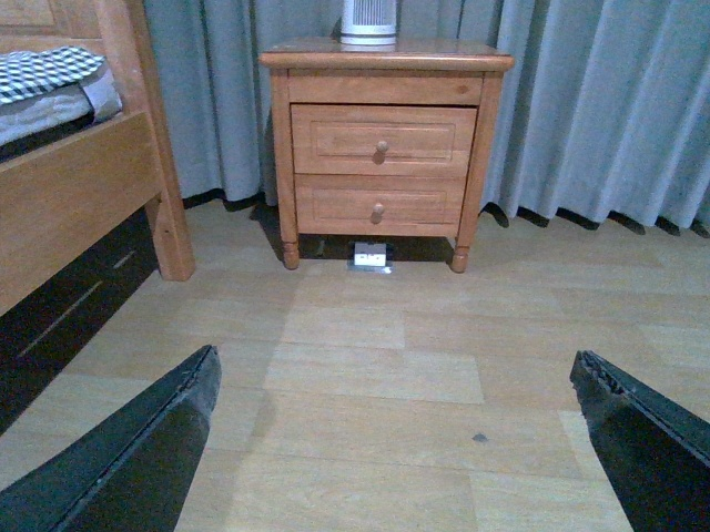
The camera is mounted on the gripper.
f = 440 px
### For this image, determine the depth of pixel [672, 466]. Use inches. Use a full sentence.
The z-distance from the camera to pixel [672, 466] is 2.9 in.

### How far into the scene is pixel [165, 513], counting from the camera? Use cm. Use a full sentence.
The range from the camera to pixel [165, 513] is 8.0 cm.

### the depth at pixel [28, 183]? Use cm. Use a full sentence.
Looking through the camera, pixel [28, 183] is about 59.1 cm away.

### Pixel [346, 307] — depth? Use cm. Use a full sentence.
The camera is separated from pixel [346, 307] by 98.2 cm.

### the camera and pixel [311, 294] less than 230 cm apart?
yep

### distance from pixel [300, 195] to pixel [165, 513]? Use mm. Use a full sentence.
As the crow flies, pixel [300, 195] to pixel [165, 513] is 929 mm.

